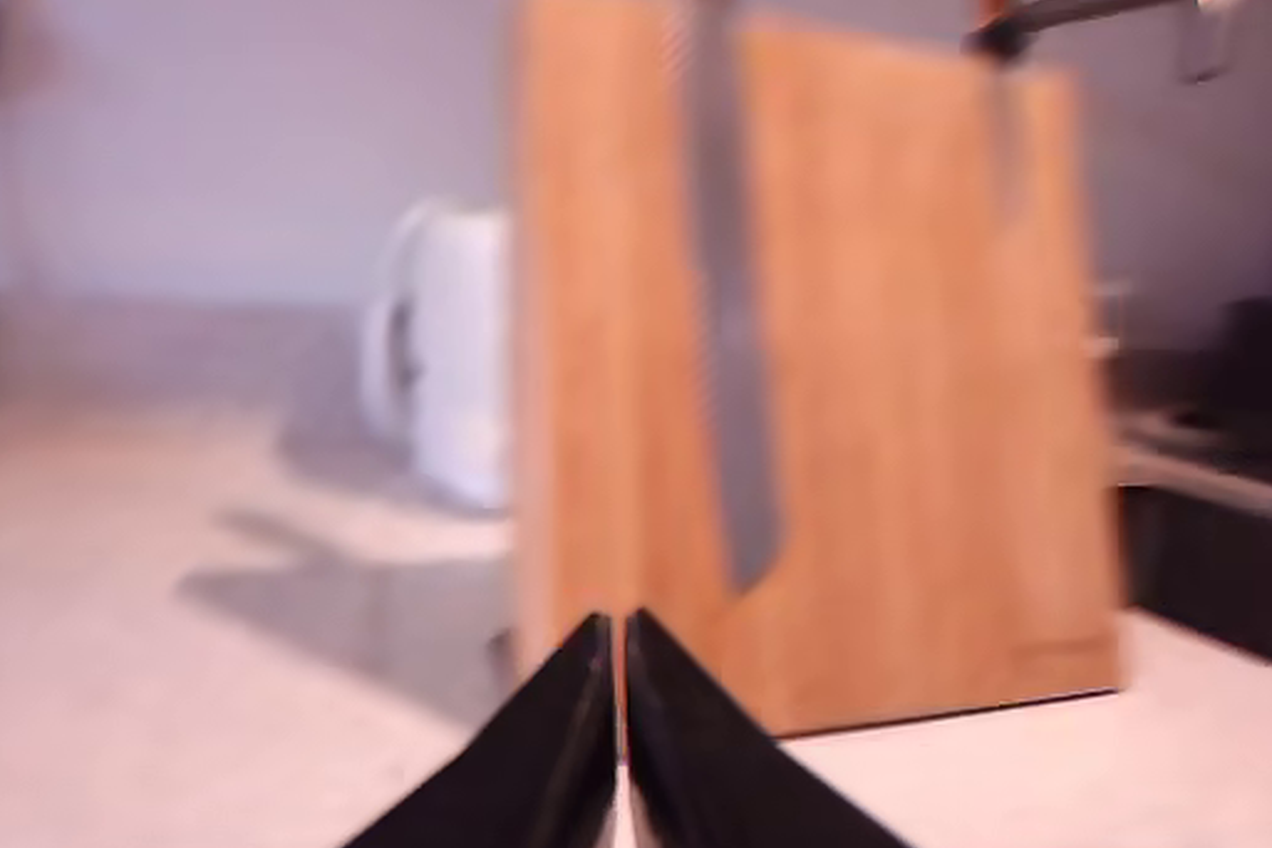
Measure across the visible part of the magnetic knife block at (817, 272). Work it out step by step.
Real size ≈ 26.7 cm
Opposite edges: (817, 26), (817, 730)
Apparent size = 730 - 26 = 704 px
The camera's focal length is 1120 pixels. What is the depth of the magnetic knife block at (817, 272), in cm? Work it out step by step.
Distance from the camera = focal length · real size / apparent size = 1120 · 26.7 / 704 = 42.5 cm
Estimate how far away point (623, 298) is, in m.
0.39
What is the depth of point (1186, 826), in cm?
36.4
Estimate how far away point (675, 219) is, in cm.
40.4
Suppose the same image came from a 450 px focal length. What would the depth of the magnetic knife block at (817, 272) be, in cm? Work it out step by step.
Distance from the camera = focal length · real size / apparent size = 450 · 26.7 / 704 = 17.1 cm
